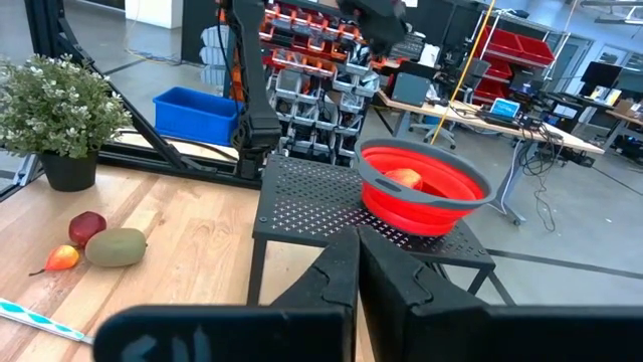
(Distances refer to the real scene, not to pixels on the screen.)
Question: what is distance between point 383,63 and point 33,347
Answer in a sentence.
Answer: The Euclidean distance from point 383,63 to point 33,347 measures 2348 millimeters.

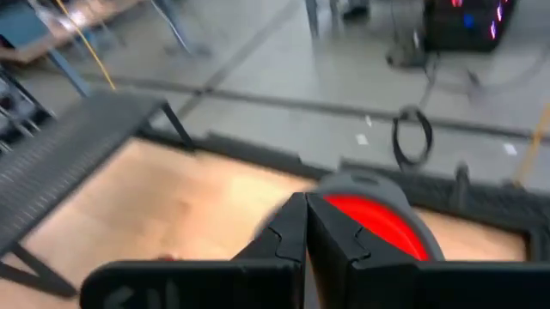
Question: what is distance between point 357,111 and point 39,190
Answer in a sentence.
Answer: The Euclidean distance from point 357,111 to point 39,190 measures 1739 millimeters.

